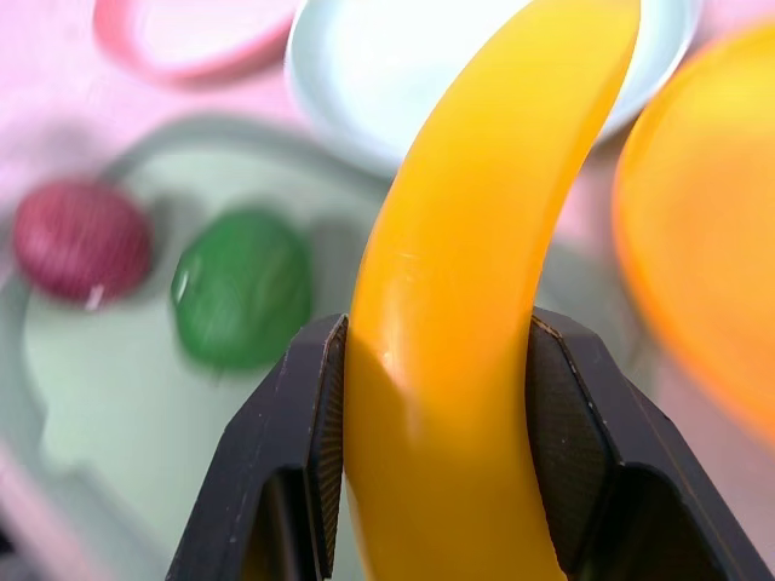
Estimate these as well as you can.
(1) If the image were rotated 180 degrees, which side of the curved yellow banana would the green fruit at <240, 291> be on, left or right?
Solution: right
(2) Which side of the curved yellow banana is the midpoint between the green fruit at <240, 291> and the curved yellow banana, left or right?
Solution: left
(3) Scanning the photo from top to bottom, do you reach the green fruit at <240, 291> after the curved yellow banana?
Solution: no
(4) If you ran a tape measure from the lens to each object, which of the curved yellow banana or the green fruit at <240, 291> would give the smaller reading?
Solution: the curved yellow banana
(5) Suppose the image is a map with north at the top. Is the green fruit at <240, 291> north of the curved yellow banana?
Solution: yes
